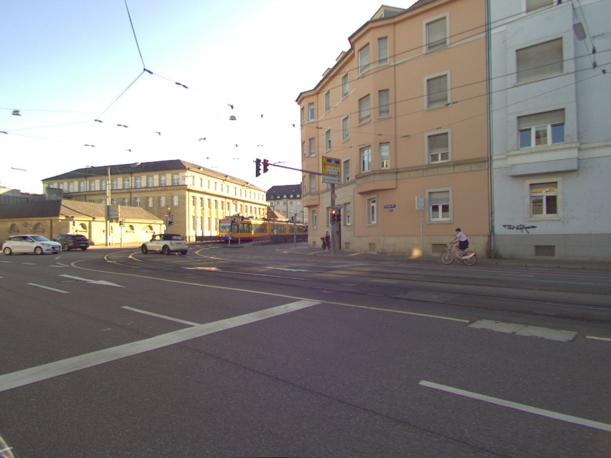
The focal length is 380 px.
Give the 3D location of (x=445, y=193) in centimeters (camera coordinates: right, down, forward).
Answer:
(820, -206, 2315)

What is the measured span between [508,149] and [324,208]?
16.8 m

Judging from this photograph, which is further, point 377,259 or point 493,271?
point 377,259

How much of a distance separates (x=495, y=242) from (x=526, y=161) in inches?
171

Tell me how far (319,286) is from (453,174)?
51.3 ft

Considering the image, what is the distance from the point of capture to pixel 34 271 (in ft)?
49.2

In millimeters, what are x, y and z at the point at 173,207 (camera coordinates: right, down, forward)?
(-24577, -3836, 69392)

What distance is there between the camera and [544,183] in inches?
797

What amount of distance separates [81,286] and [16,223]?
4557 cm

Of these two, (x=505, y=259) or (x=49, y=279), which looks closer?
(x=49, y=279)

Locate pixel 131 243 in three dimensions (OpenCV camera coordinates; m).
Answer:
(-25.87, 2.09, 54.95)

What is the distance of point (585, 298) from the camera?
8.48 metres

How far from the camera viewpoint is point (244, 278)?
1209cm

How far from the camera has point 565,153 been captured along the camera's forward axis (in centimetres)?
1921

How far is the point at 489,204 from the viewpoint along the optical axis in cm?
2176

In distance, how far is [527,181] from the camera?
20.6 meters

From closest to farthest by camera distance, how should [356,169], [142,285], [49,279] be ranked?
[142,285] < [49,279] < [356,169]

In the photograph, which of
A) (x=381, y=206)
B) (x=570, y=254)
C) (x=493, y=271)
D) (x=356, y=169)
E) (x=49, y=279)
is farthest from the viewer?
(x=356, y=169)

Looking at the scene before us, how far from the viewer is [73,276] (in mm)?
12830

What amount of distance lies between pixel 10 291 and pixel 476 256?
19.0m

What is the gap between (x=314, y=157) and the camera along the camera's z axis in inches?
1442

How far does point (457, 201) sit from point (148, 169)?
65.4m

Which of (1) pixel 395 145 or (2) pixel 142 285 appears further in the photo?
(1) pixel 395 145
